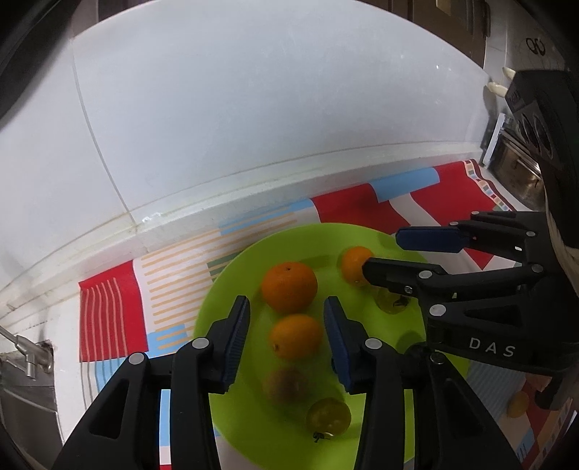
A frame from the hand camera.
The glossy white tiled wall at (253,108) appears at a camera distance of 0.171 meters.
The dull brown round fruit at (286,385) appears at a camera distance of 0.118 meters.
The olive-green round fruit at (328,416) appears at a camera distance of 0.095 meters.
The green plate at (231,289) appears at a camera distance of 0.168 meters.
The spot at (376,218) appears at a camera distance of 0.245 meters.
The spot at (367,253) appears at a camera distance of 0.173 meters.
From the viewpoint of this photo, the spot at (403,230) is 0.151 meters away.
